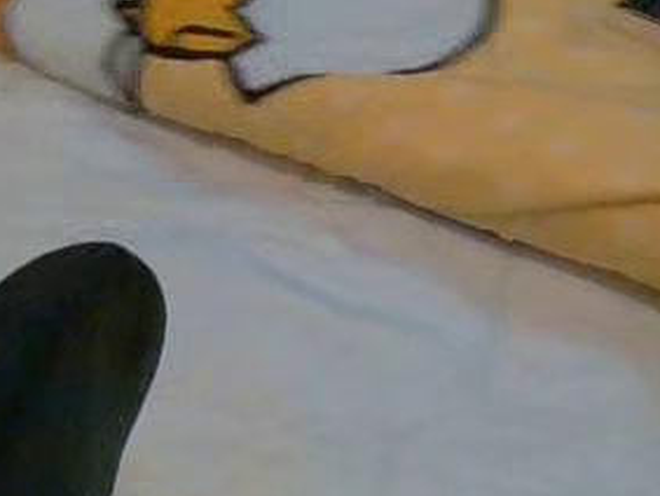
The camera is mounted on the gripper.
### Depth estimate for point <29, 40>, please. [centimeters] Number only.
46.4

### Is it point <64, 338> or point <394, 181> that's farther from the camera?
point <394, 181>

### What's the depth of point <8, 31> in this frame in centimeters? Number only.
47.4

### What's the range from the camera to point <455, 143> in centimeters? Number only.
34.4

